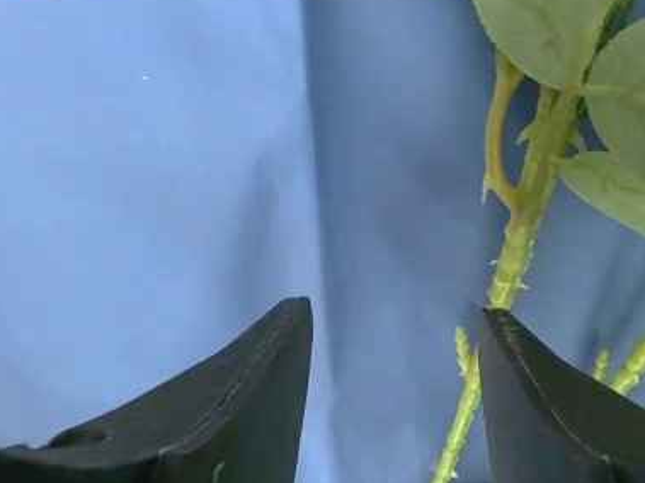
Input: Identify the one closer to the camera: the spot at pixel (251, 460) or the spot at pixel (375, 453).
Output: Checking the spot at pixel (251, 460) against the spot at pixel (375, 453), the one with less depth is the spot at pixel (251, 460).
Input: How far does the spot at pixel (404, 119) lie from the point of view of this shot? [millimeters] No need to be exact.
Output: Looking through the camera, the spot at pixel (404, 119) is about 188 mm away.
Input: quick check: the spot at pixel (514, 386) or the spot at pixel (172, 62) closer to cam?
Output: Between the spot at pixel (514, 386) and the spot at pixel (172, 62), the one that comes first in depth is the spot at pixel (514, 386).
